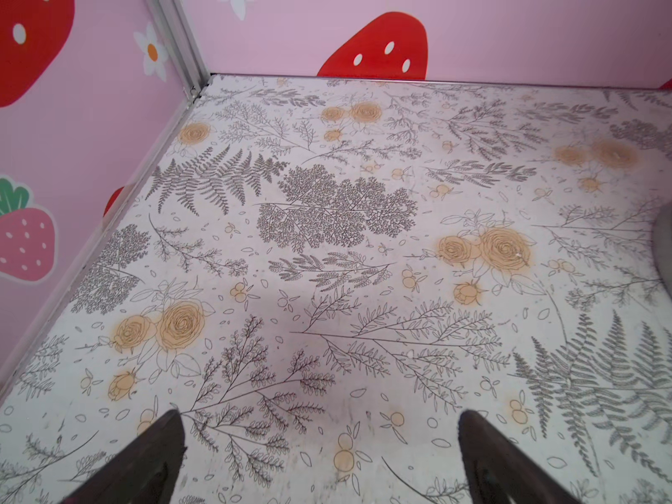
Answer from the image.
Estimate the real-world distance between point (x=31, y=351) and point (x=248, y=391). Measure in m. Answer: 0.189 metres
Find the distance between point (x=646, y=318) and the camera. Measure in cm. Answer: 21.6 centimetres
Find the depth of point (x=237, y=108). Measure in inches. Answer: 14.8 inches
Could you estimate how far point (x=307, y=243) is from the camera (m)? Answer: 0.261 metres
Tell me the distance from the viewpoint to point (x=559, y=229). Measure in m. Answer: 0.258 metres
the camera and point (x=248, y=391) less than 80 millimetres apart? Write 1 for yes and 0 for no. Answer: 0
